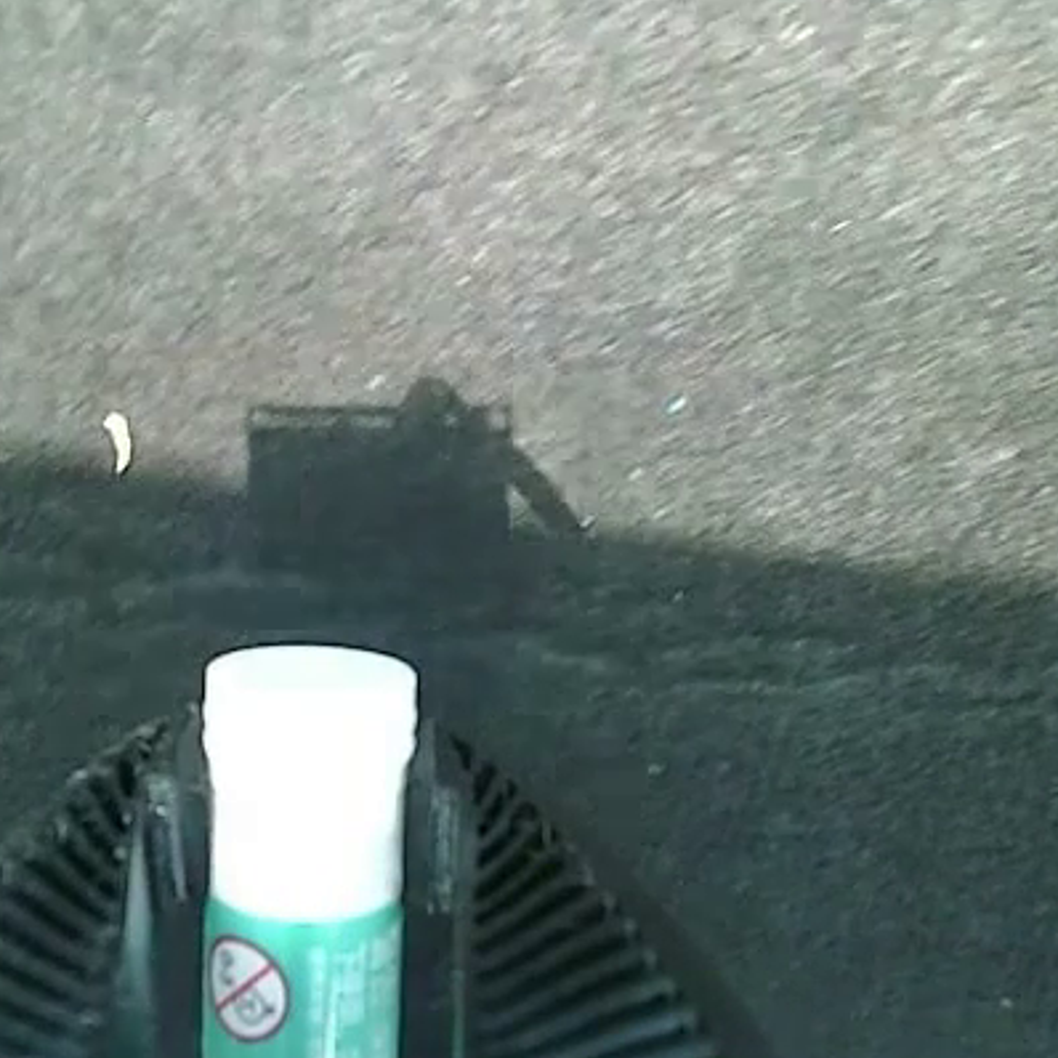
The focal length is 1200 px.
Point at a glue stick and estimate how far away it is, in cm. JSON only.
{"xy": [309, 727], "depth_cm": 11.6}
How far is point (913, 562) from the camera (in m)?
0.181
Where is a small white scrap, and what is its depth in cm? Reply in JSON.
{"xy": [115, 421], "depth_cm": 17.5}
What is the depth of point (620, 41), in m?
0.154
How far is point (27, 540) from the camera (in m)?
0.183
